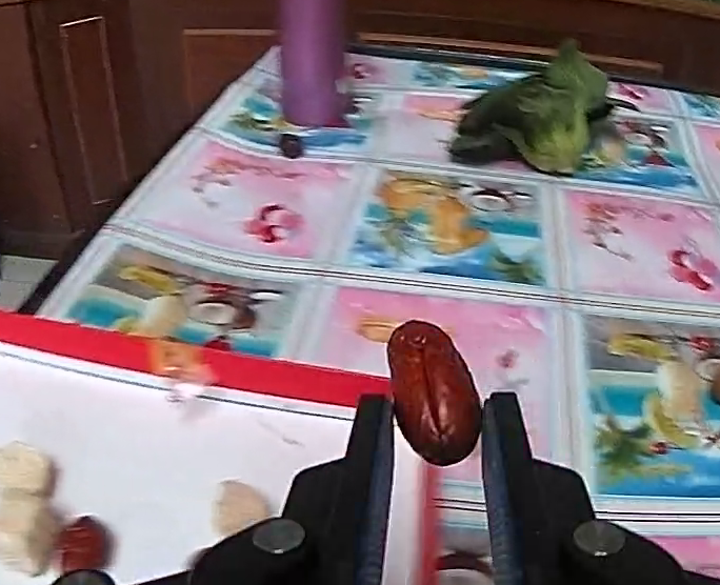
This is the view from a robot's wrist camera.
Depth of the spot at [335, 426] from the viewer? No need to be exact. 12 inches
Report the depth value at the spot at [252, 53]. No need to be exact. 53 inches
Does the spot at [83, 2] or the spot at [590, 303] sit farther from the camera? the spot at [83, 2]
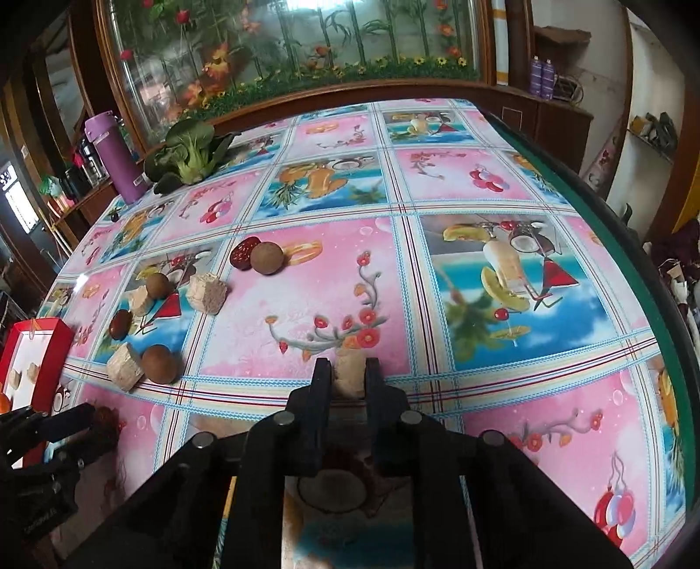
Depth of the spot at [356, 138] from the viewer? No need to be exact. 13 inches
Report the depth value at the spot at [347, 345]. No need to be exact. 6 inches
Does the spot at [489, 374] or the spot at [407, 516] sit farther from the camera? the spot at [489, 374]
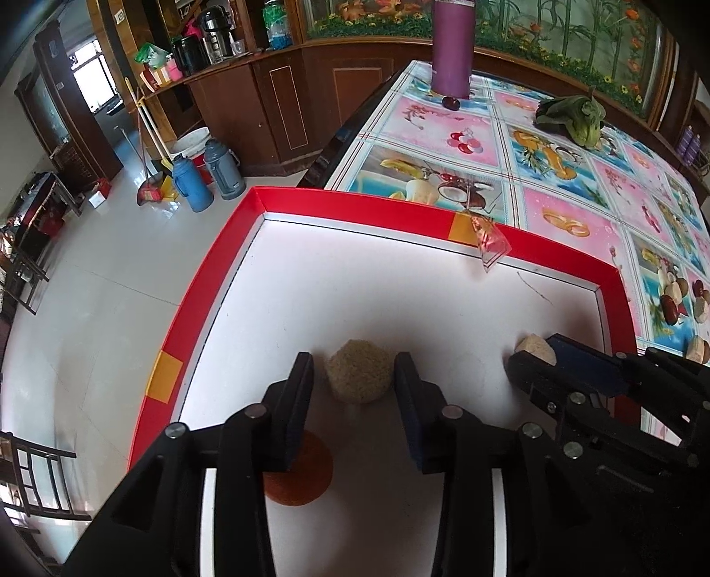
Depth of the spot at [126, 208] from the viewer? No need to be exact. 62 inches
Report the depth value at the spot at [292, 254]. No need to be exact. 6 inches
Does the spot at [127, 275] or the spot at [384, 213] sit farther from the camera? the spot at [127, 275]
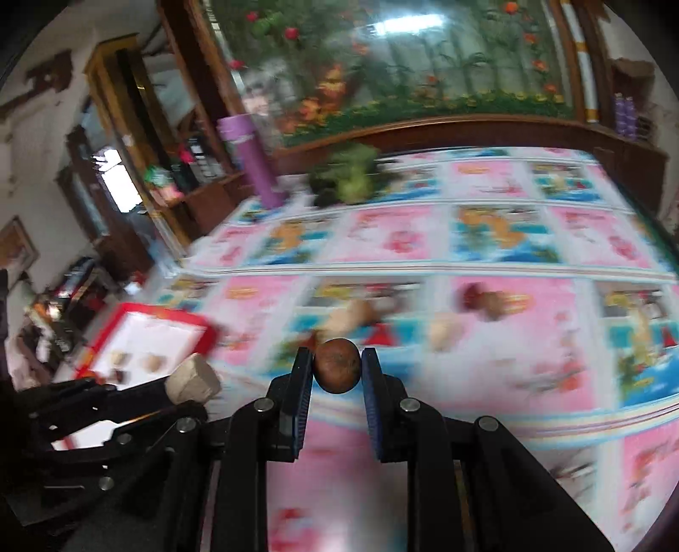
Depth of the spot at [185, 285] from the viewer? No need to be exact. 15 inches
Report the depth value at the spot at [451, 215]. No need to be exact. 12 inches
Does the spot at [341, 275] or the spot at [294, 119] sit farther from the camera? the spot at [294, 119]
